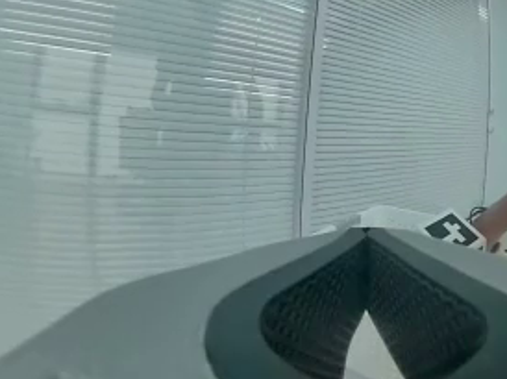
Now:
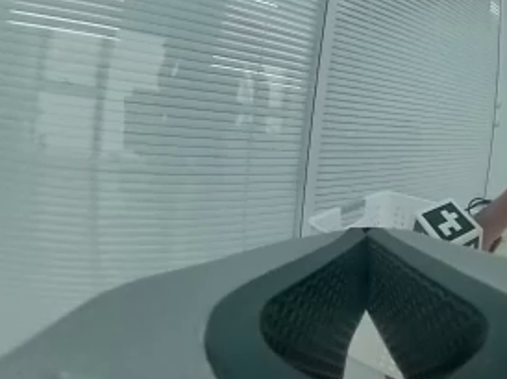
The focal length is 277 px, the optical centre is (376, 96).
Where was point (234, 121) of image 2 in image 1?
[229, 134]
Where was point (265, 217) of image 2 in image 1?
[262, 232]
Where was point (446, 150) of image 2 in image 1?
[441, 157]
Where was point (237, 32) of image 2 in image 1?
[229, 48]
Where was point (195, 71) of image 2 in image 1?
[189, 85]
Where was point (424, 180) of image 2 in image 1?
[420, 190]
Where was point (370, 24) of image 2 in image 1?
[361, 36]
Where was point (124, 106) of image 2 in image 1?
[119, 126]
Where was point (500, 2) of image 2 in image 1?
[488, 8]
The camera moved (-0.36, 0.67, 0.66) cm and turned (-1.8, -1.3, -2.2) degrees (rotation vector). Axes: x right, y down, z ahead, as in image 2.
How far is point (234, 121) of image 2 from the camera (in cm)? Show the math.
In image 1: (229, 134)
Lens distortion: too large to triangulate
Estimated depth: about 67.4 cm
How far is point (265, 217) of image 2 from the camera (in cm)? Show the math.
In image 1: (262, 232)
Lens distortion: too large to triangulate
Estimated depth: about 72.6 cm
